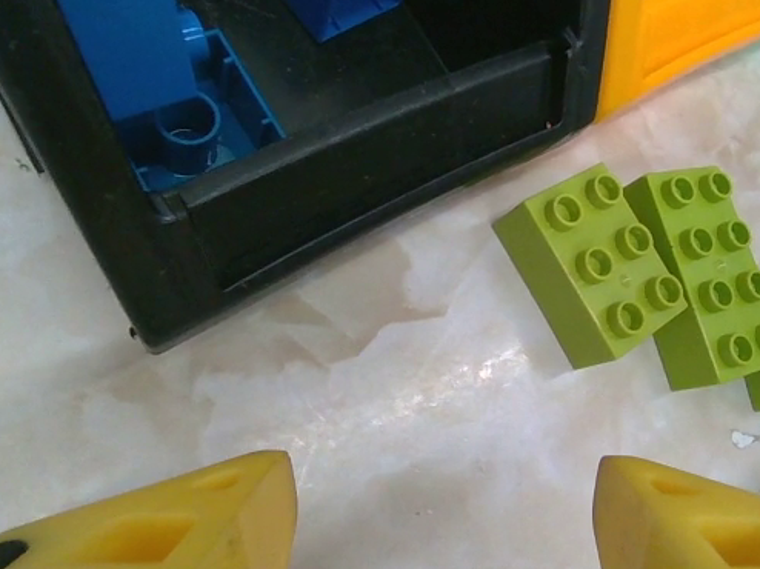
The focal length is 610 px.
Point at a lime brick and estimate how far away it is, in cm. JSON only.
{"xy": [576, 242], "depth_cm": 16.1}
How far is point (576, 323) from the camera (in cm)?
16.2
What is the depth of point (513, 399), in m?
0.162
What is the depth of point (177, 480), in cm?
8.0
